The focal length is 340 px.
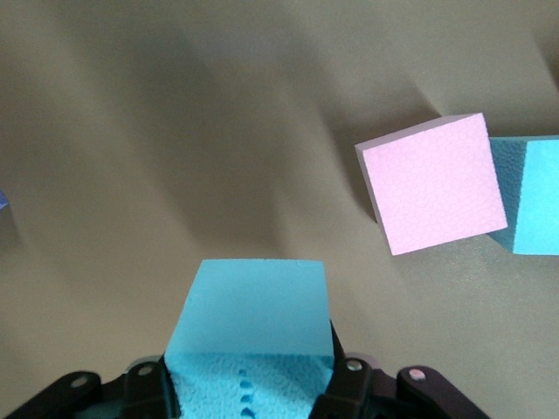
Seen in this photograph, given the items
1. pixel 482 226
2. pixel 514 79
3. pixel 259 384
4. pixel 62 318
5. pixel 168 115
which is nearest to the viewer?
pixel 259 384

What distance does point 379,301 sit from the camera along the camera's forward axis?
257mm

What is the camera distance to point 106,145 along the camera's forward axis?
0.856ft

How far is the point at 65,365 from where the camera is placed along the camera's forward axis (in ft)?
1.063

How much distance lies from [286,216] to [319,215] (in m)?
0.025

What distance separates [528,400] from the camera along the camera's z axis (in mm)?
257

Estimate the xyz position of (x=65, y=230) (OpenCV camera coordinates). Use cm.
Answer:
(-18.5, 1.6, 28.6)

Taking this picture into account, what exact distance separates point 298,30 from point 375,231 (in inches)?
5.78

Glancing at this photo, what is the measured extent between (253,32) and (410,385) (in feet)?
0.718

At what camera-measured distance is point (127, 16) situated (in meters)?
0.234

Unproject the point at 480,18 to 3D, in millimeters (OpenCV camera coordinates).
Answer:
(120, -116, 202)

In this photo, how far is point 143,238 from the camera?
0.276m

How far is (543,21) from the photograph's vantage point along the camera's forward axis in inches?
7.78

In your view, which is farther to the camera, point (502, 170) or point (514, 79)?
point (514, 79)

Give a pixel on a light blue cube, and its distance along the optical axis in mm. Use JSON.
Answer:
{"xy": [253, 318], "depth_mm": 125}

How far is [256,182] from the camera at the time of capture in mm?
249

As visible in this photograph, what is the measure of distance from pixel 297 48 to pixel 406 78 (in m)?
0.074

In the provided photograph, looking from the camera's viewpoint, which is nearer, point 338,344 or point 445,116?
point 338,344
